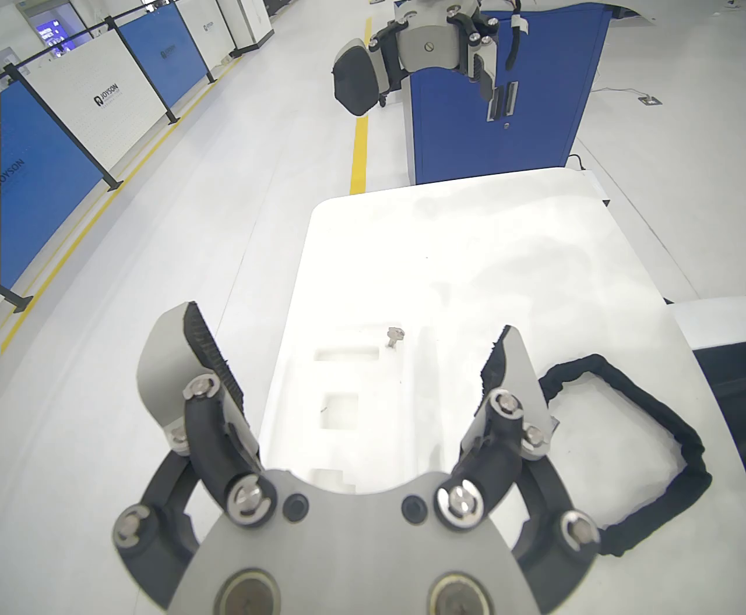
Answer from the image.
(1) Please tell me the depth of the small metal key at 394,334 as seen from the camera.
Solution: 16 inches
